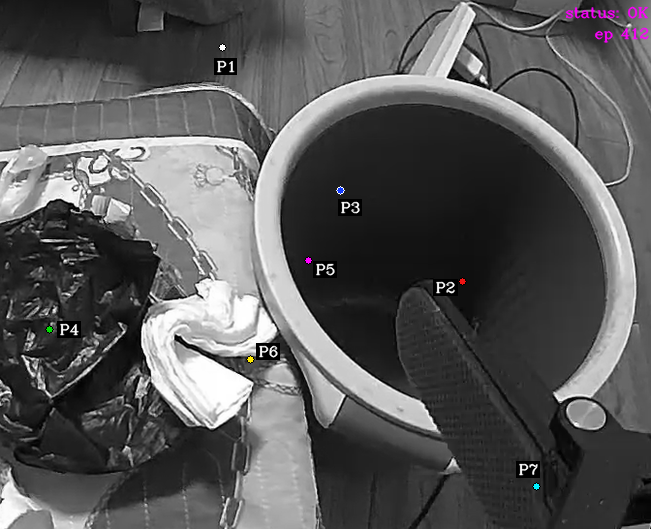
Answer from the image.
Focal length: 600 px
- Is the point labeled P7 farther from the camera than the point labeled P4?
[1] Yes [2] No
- [2] No
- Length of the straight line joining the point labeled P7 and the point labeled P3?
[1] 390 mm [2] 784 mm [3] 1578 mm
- [1] 390 mm
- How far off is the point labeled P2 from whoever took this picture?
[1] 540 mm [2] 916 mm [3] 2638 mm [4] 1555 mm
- [1] 540 mm
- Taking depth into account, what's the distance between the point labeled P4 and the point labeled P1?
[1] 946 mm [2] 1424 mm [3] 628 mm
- [3] 628 mm
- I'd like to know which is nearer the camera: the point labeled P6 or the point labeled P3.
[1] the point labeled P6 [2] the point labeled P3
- [1] the point labeled P6
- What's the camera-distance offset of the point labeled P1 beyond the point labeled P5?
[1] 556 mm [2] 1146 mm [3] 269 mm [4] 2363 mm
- [3] 269 mm
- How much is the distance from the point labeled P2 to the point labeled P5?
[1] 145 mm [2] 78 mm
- [1] 145 mm
